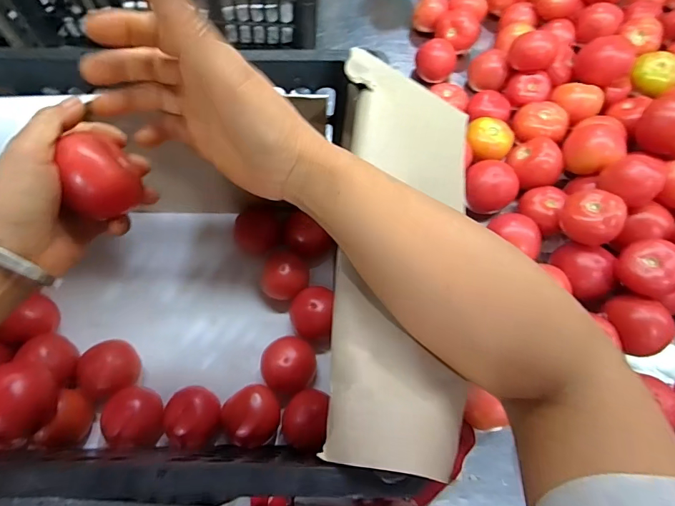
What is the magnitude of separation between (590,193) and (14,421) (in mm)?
673

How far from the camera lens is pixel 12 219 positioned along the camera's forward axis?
22.3 centimetres

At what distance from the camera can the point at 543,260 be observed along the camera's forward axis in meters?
0.585

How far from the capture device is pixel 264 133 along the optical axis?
8.17 inches

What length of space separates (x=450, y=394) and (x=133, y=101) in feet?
0.872

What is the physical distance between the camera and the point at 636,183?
0.513 m

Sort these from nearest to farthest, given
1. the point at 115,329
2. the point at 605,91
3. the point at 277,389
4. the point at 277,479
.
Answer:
1. the point at 277,479
2. the point at 277,389
3. the point at 115,329
4. the point at 605,91

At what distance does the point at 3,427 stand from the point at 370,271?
14.98 inches

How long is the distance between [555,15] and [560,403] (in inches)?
27.14

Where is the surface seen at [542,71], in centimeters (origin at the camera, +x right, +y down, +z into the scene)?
(31.4, -28.1, 65.4)

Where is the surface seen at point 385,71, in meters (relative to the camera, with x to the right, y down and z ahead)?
(0.039, -0.151, 0.344)

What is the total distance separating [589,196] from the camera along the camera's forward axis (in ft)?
1.703

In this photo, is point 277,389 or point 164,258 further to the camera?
point 164,258

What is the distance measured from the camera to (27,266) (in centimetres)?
23.2

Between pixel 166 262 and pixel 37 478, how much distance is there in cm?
36.5

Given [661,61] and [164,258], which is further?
[661,61]

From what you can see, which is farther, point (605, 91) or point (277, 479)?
point (605, 91)

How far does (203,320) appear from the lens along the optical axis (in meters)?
0.522

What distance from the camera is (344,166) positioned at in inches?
9.02

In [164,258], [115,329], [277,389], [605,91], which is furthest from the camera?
[605,91]

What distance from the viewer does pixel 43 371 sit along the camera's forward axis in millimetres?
404

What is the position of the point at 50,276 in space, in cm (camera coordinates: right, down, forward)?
(-18.0, 1.5, 24.7)
